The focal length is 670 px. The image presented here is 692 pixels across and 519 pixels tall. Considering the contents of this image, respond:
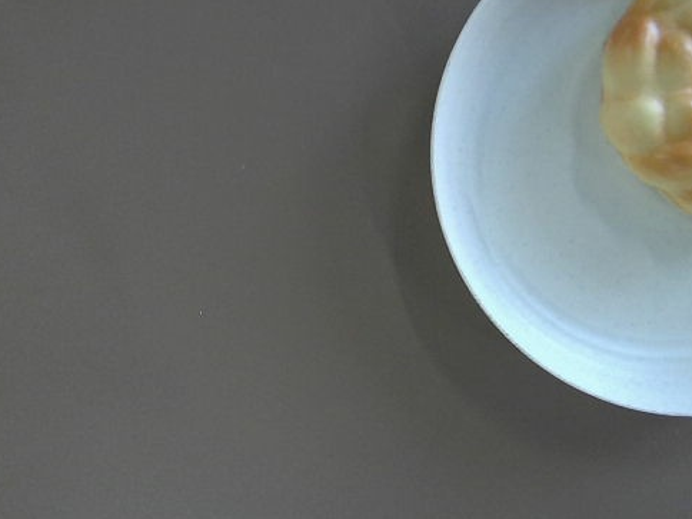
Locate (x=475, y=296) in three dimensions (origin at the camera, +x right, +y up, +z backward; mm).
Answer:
(51, -15, -261)

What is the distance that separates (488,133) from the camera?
0.881 feet

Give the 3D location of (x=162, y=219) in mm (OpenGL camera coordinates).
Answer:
(-78, 17, -281)

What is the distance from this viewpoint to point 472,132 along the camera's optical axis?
0.873ft

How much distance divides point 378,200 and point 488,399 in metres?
0.096

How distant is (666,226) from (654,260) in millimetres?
15

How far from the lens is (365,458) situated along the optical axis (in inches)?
11.13

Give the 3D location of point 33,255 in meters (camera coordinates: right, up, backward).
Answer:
(-0.133, 0.002, -0.283)

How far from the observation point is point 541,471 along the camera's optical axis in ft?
0.923

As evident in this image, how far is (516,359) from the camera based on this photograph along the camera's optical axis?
0.281 m

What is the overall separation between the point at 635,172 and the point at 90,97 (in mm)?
224

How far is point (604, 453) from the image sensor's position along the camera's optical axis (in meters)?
0.281

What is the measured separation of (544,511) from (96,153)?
24.1 cm

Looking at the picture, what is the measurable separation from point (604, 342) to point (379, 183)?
112 millimetres

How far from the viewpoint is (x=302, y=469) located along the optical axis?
283 mm

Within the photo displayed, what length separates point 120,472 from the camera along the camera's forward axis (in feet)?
0.936

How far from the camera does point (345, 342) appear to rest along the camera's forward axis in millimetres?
282

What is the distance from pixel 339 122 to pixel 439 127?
0.045 m
